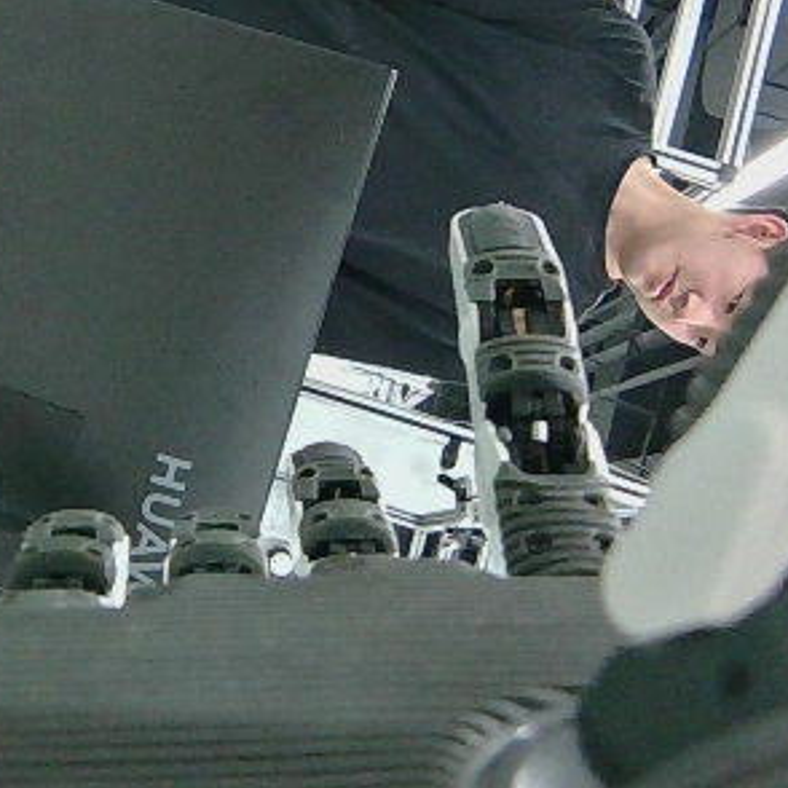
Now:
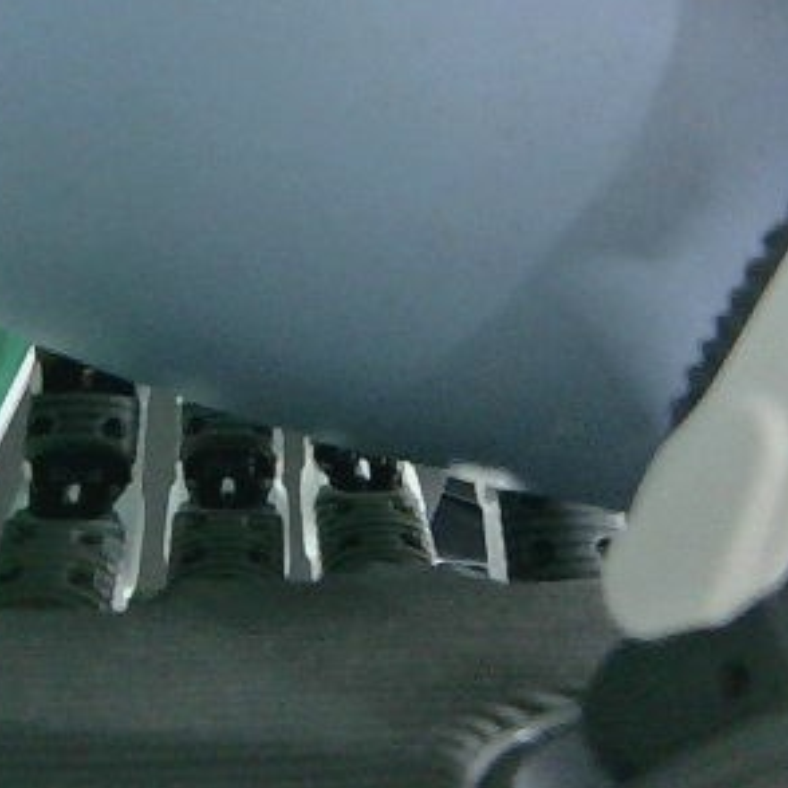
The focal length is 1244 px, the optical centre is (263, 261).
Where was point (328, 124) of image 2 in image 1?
out of view
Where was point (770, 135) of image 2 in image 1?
out of view
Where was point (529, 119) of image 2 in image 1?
out of view
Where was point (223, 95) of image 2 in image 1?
out of view
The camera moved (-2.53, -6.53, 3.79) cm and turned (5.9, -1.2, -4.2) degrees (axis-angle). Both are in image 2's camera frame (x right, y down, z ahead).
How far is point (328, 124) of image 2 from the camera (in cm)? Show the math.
In image 1: out of view, so can't triangulate
Depth ≈ 10.7 cm
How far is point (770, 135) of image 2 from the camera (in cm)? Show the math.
In image 1: out of view, so can't triangulate
Depth ≈ 10.2 cm
